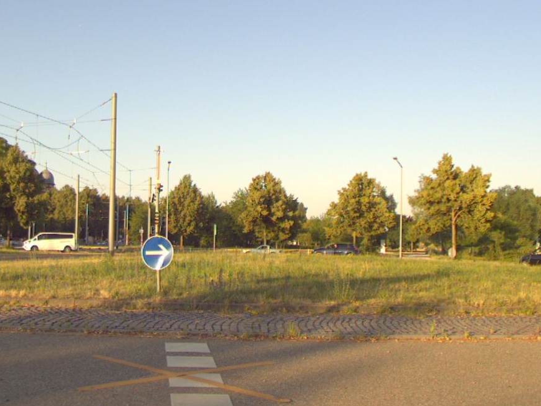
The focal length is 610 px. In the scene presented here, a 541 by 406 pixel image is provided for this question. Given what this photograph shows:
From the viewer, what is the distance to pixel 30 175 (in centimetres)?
6532

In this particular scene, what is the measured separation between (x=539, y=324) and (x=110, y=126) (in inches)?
1036

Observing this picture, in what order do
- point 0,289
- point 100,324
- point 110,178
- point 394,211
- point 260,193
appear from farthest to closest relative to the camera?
point 394,211
point 260,193
point 110,178
point 0,289
point 100,324

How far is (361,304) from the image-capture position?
10745 mm

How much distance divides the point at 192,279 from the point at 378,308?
13.2 feet

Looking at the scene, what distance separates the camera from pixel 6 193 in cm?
6458

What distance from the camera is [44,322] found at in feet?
25.8

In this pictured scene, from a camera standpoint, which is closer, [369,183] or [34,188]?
[34,188]

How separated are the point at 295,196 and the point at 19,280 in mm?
69276

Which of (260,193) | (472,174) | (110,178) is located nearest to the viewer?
(110,178)

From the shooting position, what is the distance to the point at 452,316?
1023 centimetres

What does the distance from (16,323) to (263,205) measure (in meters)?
62.4

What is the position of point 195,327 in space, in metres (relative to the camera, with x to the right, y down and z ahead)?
(-1.00, 1.59, 8.07)

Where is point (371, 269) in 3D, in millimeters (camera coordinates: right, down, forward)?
(2494, 1660, 16504)

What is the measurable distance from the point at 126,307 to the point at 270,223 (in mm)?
71850

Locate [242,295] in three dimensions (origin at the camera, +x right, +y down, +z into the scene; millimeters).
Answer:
(-507, 1514, 10559)

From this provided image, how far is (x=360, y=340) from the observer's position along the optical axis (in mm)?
8057

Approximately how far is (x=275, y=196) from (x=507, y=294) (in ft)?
197

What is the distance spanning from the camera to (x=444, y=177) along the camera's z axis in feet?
211

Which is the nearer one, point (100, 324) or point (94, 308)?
point (100, 324)

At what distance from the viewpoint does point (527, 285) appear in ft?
47.2

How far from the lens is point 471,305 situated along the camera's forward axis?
11.5 meters

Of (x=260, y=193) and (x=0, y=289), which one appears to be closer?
(x=0, y=289)
